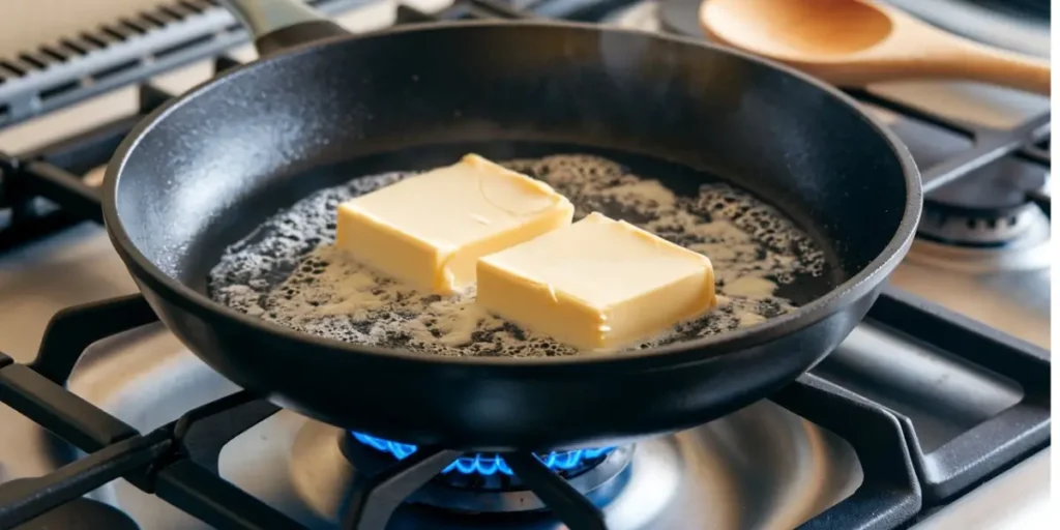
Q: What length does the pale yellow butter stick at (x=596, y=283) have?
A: 0.081 meters
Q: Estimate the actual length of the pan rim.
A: 0.239 meters
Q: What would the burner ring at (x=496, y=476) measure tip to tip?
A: 0.095 meters
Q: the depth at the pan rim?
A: 0.547 meters
